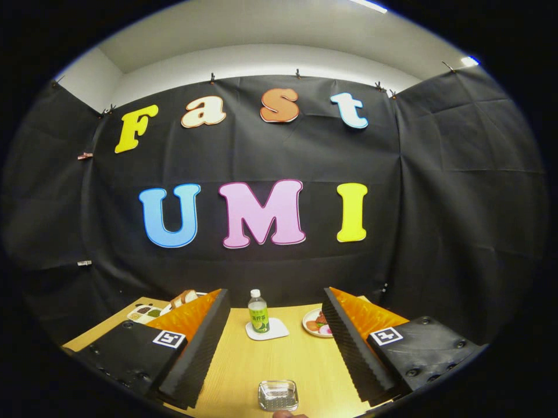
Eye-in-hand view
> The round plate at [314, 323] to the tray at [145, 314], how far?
Just about 74.9 centimeters.
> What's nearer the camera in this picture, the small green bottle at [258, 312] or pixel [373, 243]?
The small green bottle at [258, 312] is the nearer one.
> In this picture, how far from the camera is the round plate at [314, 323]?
Around 56.0 centimeters.
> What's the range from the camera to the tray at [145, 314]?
The camera is 57.2 centimeters from the tray at [145, 314].
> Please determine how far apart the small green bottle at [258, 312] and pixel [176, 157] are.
Estimated: 84.8 centimeters.
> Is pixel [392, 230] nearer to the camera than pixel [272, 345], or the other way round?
Pixel [272, 345] is closer.
